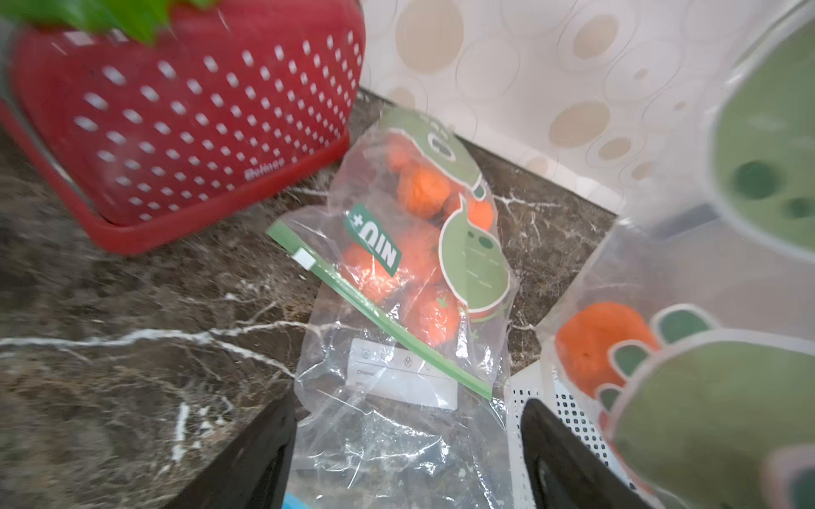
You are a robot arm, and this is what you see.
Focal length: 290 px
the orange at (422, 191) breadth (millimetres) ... 53
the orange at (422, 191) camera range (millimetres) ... 296
